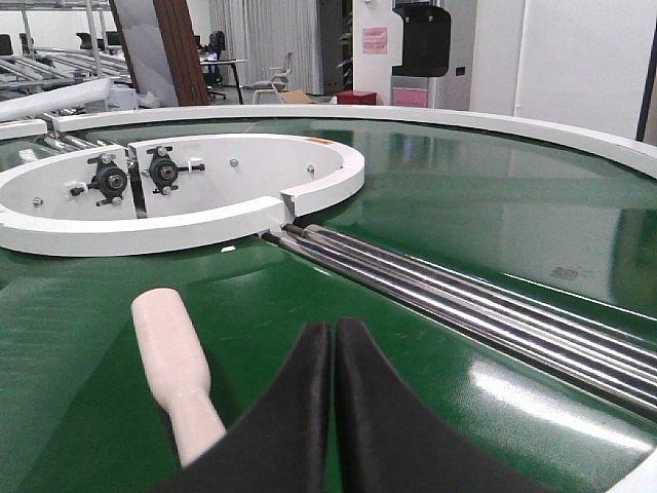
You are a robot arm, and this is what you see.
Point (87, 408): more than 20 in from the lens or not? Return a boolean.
false
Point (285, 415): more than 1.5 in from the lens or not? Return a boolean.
true
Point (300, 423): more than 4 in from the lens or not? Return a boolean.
false
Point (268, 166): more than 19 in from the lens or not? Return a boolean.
true
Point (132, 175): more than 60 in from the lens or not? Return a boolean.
false
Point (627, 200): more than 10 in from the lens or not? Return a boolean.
true
